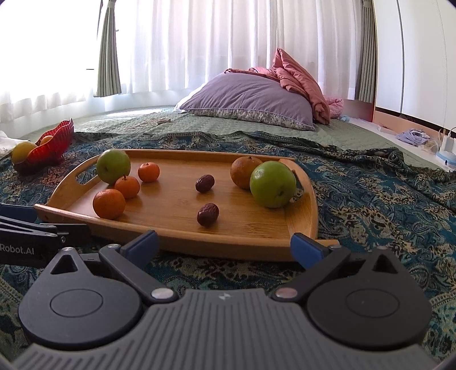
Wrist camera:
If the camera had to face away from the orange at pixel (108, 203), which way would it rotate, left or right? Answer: Right.
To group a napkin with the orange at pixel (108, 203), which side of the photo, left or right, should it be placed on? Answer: Left.
